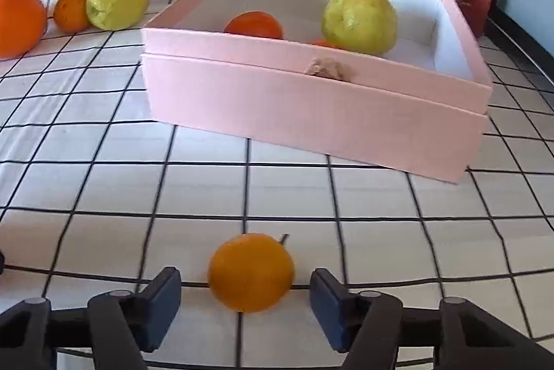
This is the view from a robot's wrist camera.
Question: If this photo were rotated 90 degrees clockwise, would the green fruit at (359,21) be above or below the small yellow-orange fruit at (251,272)?
[A] below [B] above
Answer: [A]

Question: If the image were rotated 90 degrees clockwise, would the small yellow-orange fruit at (251,272) be above or below the green fruit at (359,21)?
[A] above [B] below
Answer: [A]

